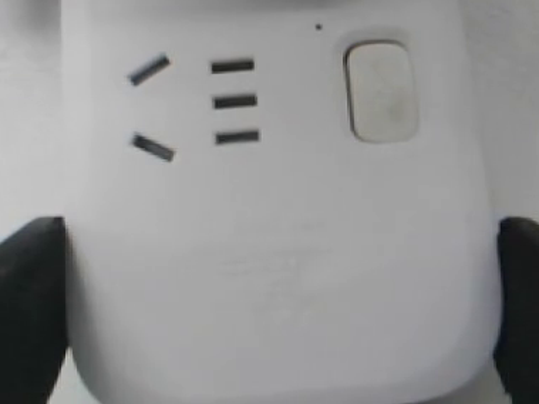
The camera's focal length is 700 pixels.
In top-left-origin pixel coordinates, is the y of the switch minus the y of the power strip positive or negative?
negative
If the switch were slid sideways to the nearer side edge of the photo, which edge would it reach, right or left?
right
Would the claim 'the power strip sits to the left of the switch from the camera's view' be a mistake?
no
